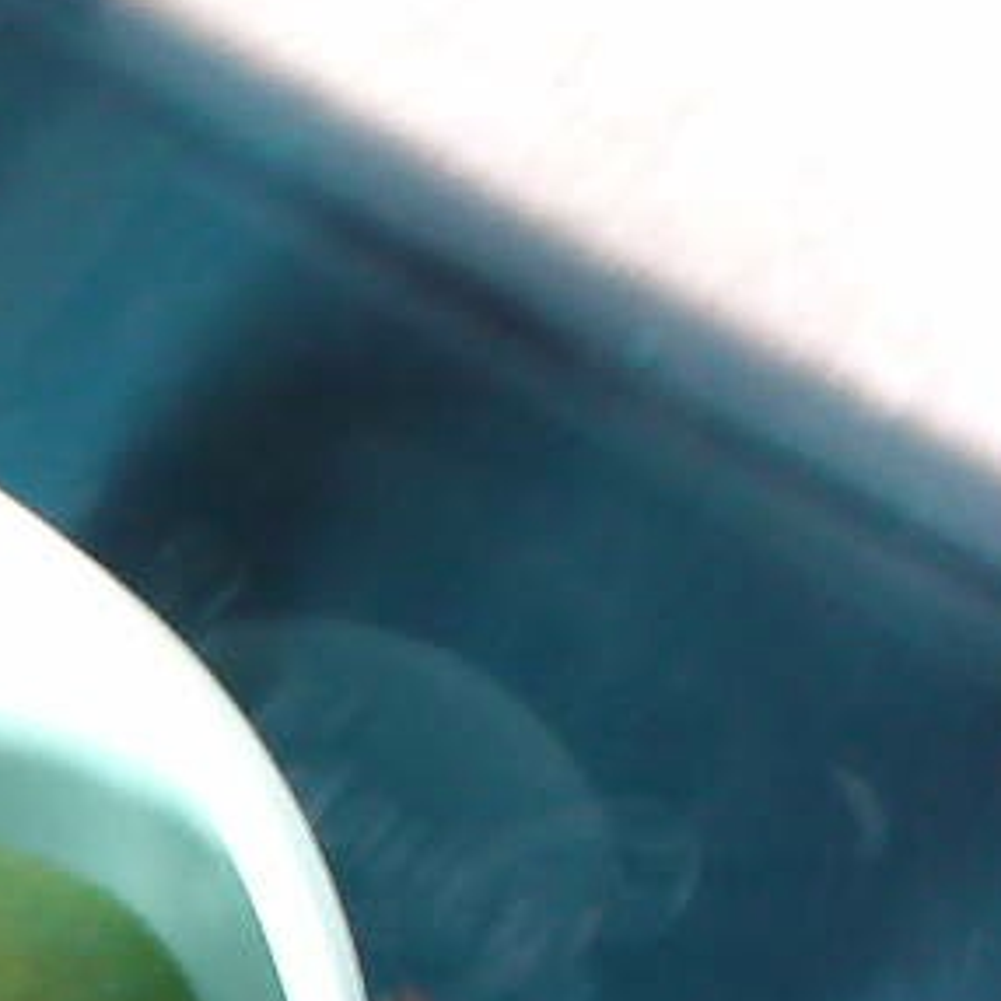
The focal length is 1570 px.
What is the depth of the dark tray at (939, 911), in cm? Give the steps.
True size ~ 9.3 cm
Edges: (387, 986), (769, 363)
Size in pixels = sqrt((769 - 387)**2 + (986 - 363)**2) = 731 px
Distance from the camera = focal length * true size / size in pixels = 1570 * 9.3 / 731 = 20.0 cm
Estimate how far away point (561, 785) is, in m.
0.200
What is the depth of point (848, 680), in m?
0.193
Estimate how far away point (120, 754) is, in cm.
14.7
